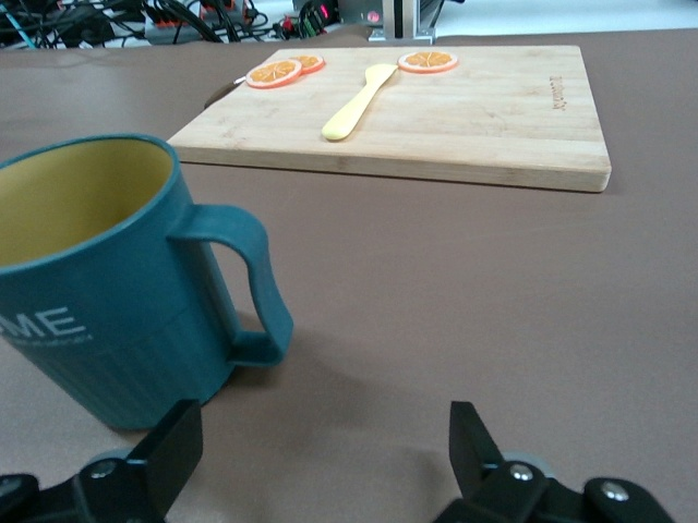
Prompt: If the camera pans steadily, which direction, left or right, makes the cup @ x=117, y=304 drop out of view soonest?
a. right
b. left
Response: a.

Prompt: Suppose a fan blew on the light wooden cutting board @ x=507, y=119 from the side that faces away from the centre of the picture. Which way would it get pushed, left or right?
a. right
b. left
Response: b.

